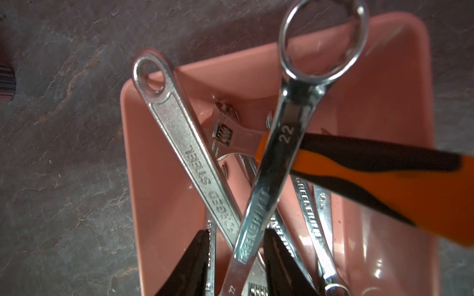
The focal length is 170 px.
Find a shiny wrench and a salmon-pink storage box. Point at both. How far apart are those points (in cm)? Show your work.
Shiny wrench: pixel (167, 102), depth: about 9.6 cm
Salmon-pink storage box: pixel (397, 118), depth: about 7.6 cm
Offset across the image: about 11.4 cm
Depth offset = 9.6 - 7.6 = 2.0 cm
Straight-line distance = sqrt(offset across the image^2 + depth offset^2) = sqrt(11.4^2 + 2.0^2) = 11.6 cm
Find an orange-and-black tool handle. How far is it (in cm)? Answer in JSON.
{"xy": [415, 183], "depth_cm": 5.8}
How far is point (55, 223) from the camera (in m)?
0.27
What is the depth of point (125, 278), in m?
0.23
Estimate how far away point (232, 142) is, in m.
0.14
